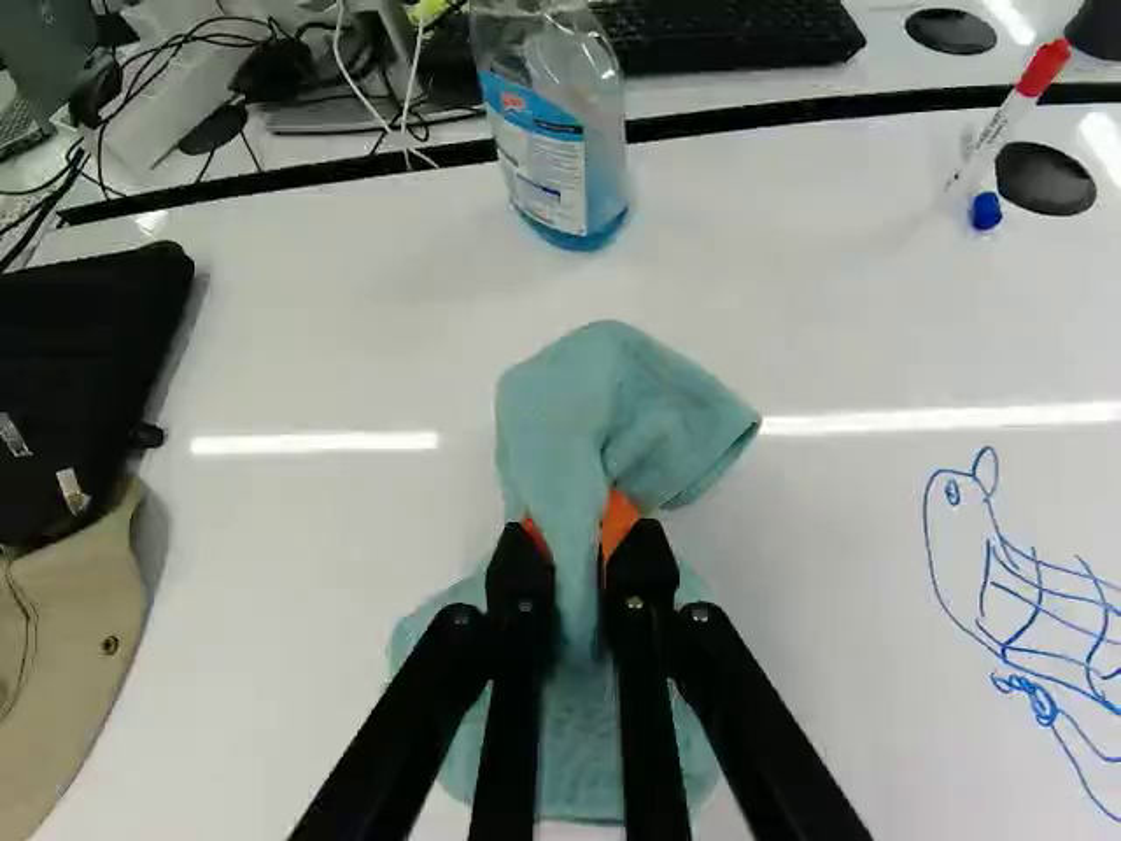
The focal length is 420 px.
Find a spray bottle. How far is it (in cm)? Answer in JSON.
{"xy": [559, 130], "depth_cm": 26.7}
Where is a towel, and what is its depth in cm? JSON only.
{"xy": [605, 402], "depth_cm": 14.4}
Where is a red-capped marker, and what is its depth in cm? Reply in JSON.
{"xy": [1016, 107], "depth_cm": 25.9}
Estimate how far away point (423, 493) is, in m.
0.291
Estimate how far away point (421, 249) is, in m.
0.378
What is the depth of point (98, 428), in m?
0.297
